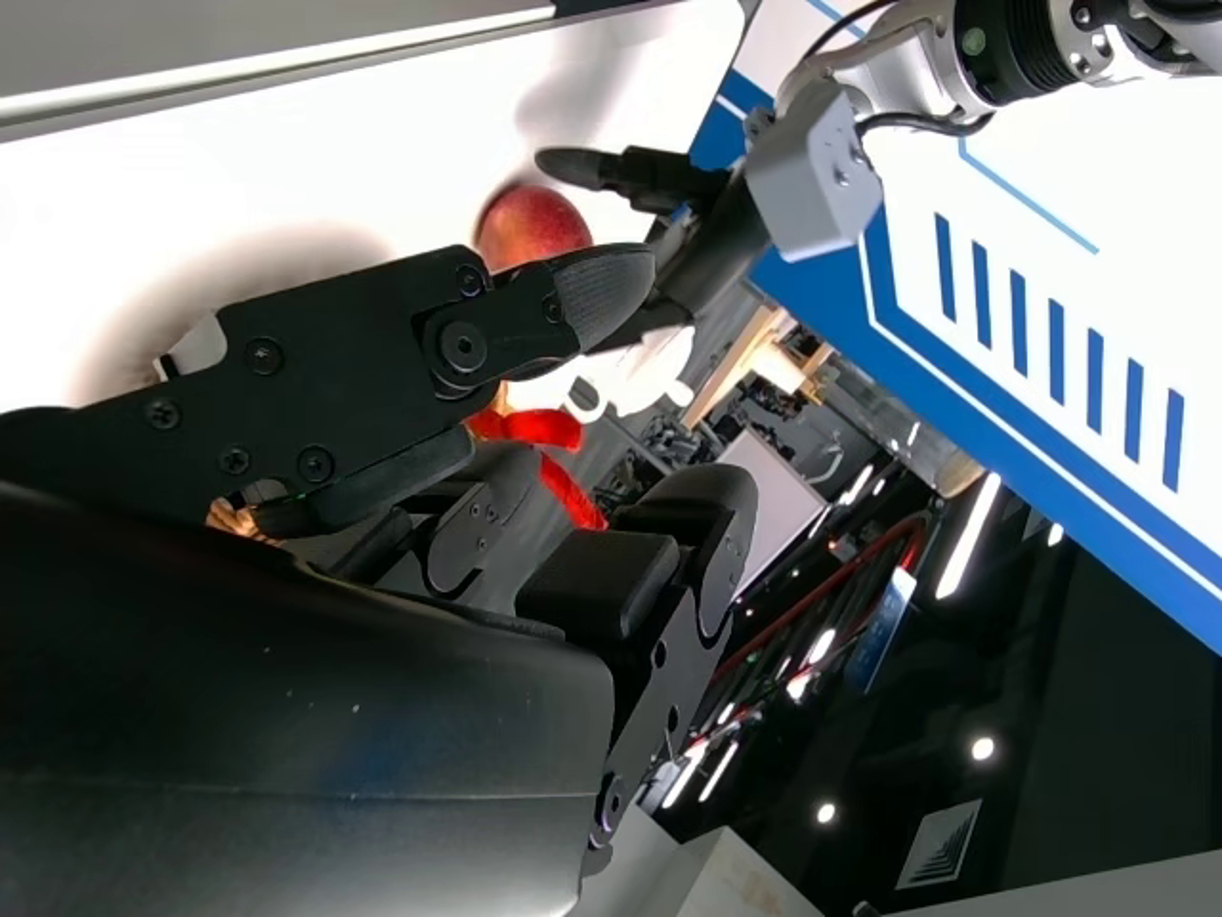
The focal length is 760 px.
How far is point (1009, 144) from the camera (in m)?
0.942
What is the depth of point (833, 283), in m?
1.180
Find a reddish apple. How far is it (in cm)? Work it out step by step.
Location: (531, 224)
Edge pixels: (476, 238), (575, 209)
Size in pixels = sqrt((575 - 476)^2 + (238 - 209)^2) = 103 px
Physical size: about 6.1 cm
Depth = focal length * physical size / size in pixels = 760 * 6.1 / 103 = 45.0 cm
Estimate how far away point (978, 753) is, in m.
3.409
